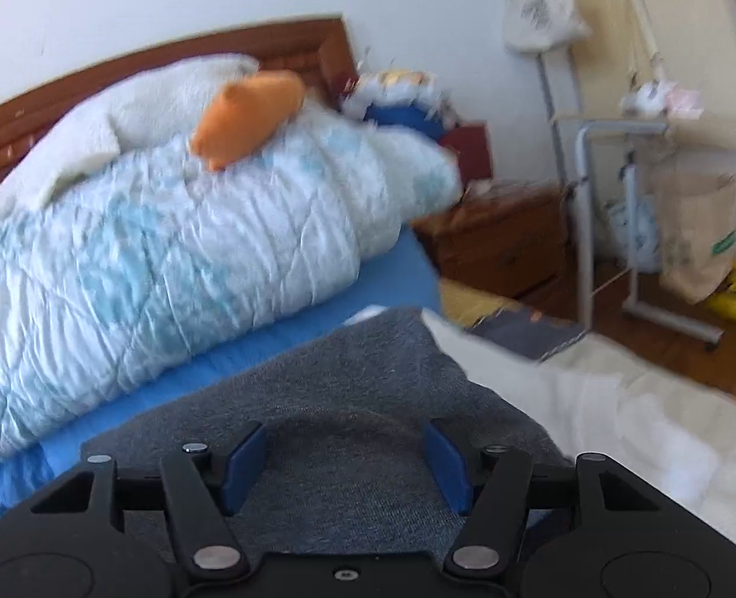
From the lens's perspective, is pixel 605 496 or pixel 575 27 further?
pixel 575 27

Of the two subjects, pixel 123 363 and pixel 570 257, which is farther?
pixel 570 257

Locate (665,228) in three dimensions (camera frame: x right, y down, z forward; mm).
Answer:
(882, -225, 1070)

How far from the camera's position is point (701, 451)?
0.624ft

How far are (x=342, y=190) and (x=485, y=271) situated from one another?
1.965 feet

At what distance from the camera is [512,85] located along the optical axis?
4.497ft

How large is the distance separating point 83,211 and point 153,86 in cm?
31.2

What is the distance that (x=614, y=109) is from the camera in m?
1.426

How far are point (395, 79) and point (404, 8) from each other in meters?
0.442

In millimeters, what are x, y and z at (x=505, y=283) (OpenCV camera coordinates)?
(321, -39, 987)

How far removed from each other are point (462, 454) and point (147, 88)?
2.368ft

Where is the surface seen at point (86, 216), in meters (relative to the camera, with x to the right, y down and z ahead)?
(-0.300, -0.095, 0.396)

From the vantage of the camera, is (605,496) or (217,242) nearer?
(605,496)

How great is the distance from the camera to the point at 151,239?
373 mm

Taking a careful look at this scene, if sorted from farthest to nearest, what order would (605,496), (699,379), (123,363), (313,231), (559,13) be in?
(559,13), (699,379), (313,231), (123,363), (605,496)

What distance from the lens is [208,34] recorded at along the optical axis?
872 mm

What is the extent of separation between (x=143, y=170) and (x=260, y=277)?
0.226 metres

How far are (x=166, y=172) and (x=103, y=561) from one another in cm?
48.0

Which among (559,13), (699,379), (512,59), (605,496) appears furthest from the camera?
(512,59)

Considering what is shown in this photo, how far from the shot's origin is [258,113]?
1.376 ft

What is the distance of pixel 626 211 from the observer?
3.997 feet

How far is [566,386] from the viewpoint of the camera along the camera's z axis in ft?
0.842

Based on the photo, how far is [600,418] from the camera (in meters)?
0.229
